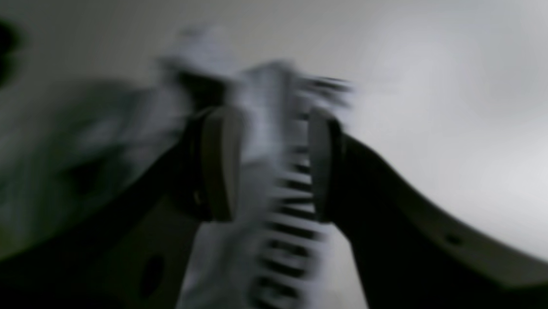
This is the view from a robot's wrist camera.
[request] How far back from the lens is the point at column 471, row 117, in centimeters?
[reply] 23.6
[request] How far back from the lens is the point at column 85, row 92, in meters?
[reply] 0.239
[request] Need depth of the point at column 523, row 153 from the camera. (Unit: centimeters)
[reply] 23.1
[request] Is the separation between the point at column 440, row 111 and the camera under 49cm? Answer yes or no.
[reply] yes
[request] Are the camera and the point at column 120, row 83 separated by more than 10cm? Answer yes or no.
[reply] yes
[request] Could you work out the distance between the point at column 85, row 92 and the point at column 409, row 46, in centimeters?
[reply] 30.2
